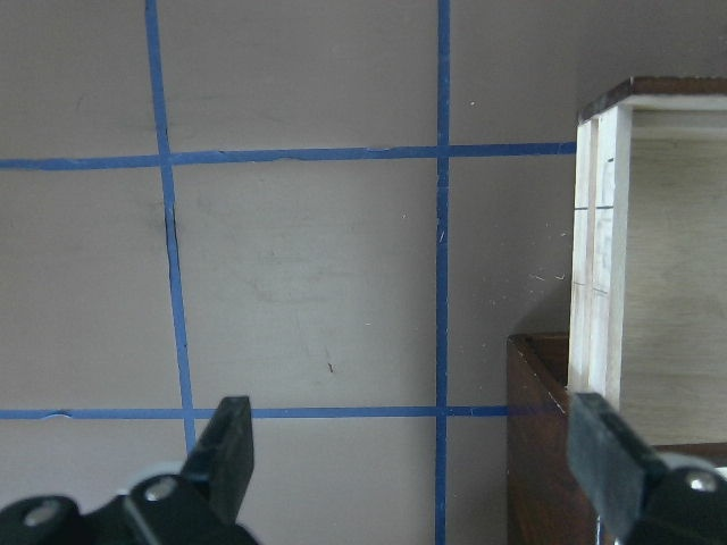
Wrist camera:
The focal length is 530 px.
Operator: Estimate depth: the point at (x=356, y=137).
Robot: The distance from the camera to the point at (x=356, y=137) is 45.0 cm.
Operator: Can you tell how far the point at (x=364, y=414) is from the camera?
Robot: In this image, the depth of the point at (x=364, y=414) is roughly 49.7 cm.
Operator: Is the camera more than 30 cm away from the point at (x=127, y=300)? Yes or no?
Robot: Yes
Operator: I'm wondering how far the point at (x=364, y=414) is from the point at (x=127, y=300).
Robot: The estimated distance from the point at (x=364, y=414) to the point at (x=127, y=300) is 24.0 cm.
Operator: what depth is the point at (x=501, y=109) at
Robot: The estimated depth of the point at (x=501, y=109) from the camera is 44.3 cm.
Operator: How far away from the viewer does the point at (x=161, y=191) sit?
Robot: The camera's distance to the point at (x=161, y=191) comes out to 46.3 cm.
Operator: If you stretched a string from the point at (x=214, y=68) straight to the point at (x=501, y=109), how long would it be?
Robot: Between the point at (x=214, y=68) and the point at (x=501, y=109), the distance is 24.2 cm.
